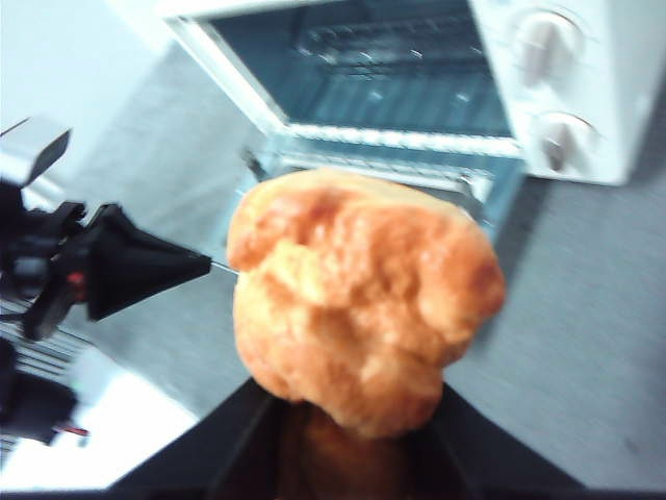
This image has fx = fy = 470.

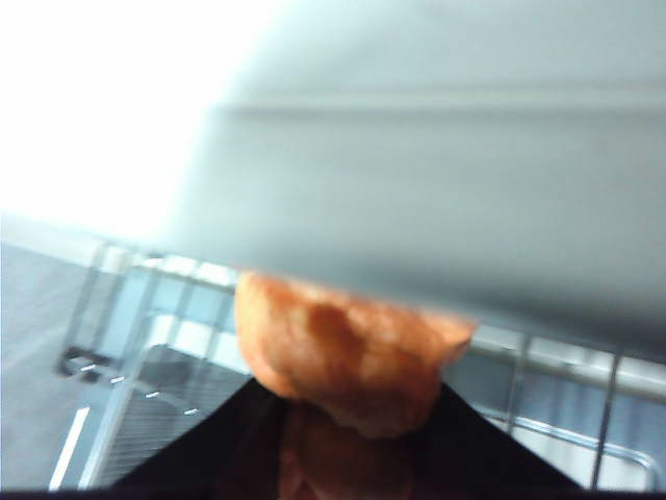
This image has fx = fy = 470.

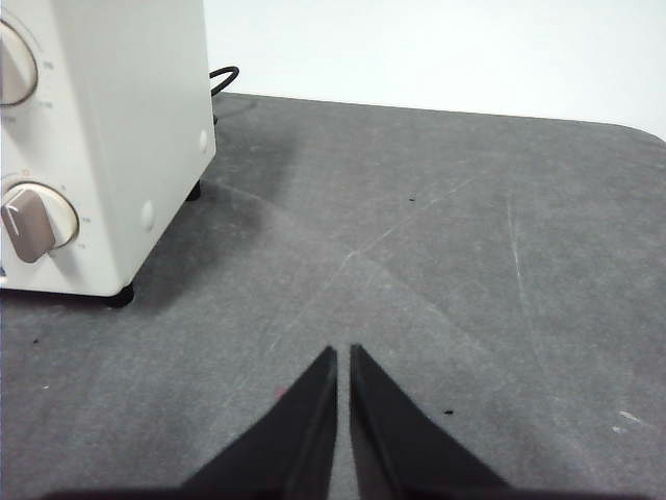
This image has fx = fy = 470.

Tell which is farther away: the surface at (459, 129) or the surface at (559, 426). surface at (459, 129)
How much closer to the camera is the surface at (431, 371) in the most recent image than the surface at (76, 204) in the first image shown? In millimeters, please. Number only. 82
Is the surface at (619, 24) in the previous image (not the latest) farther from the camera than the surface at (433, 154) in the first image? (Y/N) N
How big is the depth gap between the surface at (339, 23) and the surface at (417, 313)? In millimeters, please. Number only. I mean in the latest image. 304
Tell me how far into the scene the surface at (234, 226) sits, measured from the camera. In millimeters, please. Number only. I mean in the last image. 384
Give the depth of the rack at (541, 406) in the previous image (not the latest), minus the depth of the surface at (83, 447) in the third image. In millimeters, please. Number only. -30
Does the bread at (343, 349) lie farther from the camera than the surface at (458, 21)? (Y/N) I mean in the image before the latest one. N
